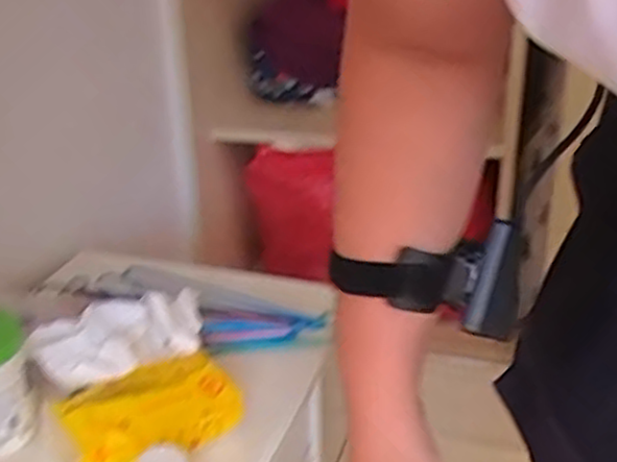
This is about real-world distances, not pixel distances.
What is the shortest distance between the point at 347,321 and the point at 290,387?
0.301 metres

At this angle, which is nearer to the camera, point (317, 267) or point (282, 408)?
point (282, 408)

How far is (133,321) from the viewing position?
0.725 meters

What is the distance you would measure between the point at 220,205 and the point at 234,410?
67.9cm

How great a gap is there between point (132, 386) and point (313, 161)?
0.724 meters

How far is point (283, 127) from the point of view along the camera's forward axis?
50.43 inches

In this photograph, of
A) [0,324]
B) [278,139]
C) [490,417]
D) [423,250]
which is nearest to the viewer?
[423,250]

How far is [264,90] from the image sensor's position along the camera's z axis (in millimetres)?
1397

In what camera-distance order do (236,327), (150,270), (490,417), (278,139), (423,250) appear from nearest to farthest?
1. (423,250)
2. (236,327)
3. (150,270)
4. (490,417)
5. (278,139)

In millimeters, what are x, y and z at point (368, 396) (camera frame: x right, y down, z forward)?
(34, 97, 454)

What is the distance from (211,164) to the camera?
127.8cm

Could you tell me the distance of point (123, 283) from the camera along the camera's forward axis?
0.903 m

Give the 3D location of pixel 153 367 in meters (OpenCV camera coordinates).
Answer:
(-0.140, 0.124, 0.684)

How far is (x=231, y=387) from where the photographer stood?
665 millimetres

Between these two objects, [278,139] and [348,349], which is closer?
[348,349]

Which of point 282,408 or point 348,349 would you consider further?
point 282,408

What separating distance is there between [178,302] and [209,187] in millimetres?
553

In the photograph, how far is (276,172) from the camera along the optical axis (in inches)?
53.03

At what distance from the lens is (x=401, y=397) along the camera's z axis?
1.484ft

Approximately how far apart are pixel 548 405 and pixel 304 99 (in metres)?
0.939

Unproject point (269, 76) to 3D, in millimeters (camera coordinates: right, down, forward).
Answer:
(-68, -269, 1326)

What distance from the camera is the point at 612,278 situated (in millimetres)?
411

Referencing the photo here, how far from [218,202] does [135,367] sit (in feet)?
2.080
